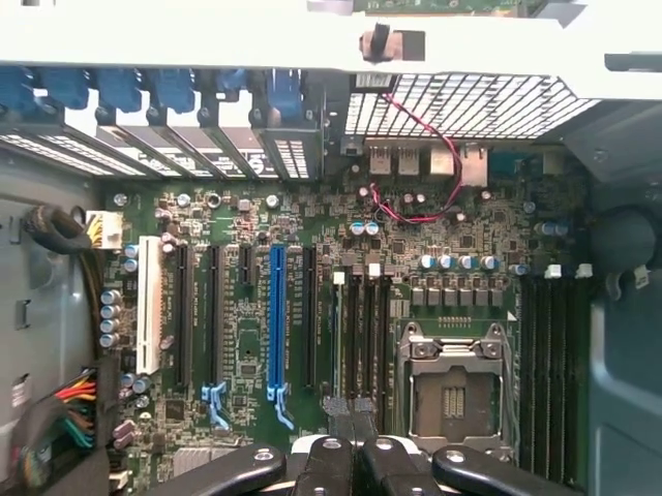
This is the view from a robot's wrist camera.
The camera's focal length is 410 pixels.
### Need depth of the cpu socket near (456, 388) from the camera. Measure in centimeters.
approximately 26.6 centimetres

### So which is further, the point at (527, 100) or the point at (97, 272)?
the point at (97, 272)

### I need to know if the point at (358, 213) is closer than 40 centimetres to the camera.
yes

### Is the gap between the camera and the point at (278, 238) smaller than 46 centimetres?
yes

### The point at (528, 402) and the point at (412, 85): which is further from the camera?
the point at (528, 402)

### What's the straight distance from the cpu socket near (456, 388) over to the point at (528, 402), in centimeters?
approximately 4.8 centimetres

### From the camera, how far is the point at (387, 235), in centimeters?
approximately 27.0 centimetres

